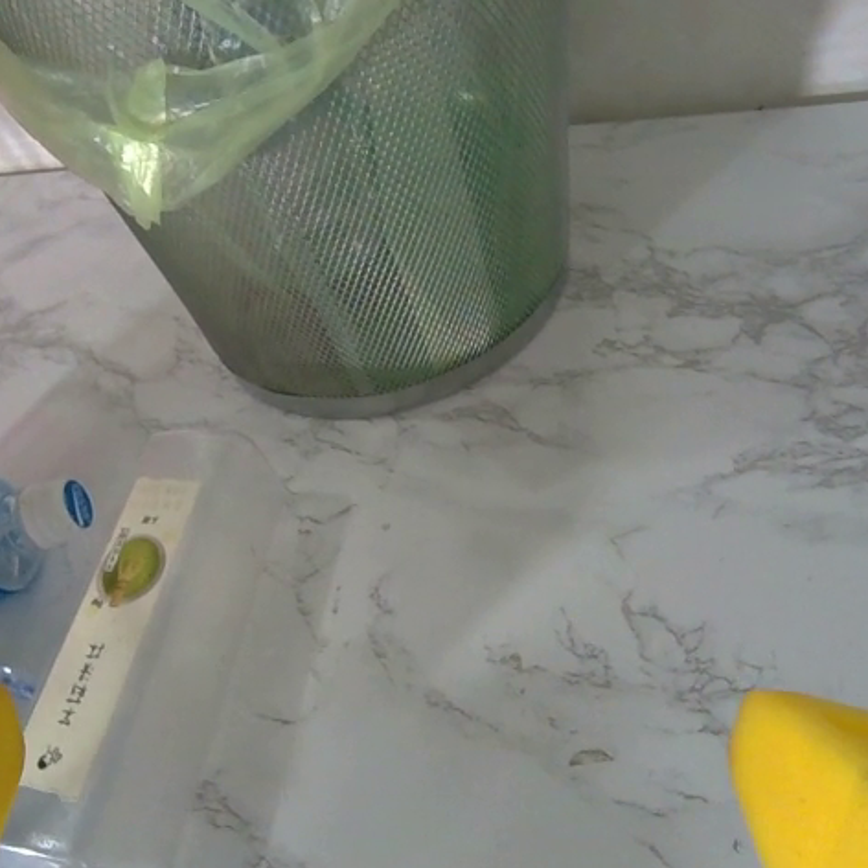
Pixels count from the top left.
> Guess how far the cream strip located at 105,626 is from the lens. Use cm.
26.6 centimetres
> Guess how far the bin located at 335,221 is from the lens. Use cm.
27.1 centimetres
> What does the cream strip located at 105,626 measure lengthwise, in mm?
121 millimetres
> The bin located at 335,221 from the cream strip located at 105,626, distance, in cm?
17.3 centimetres
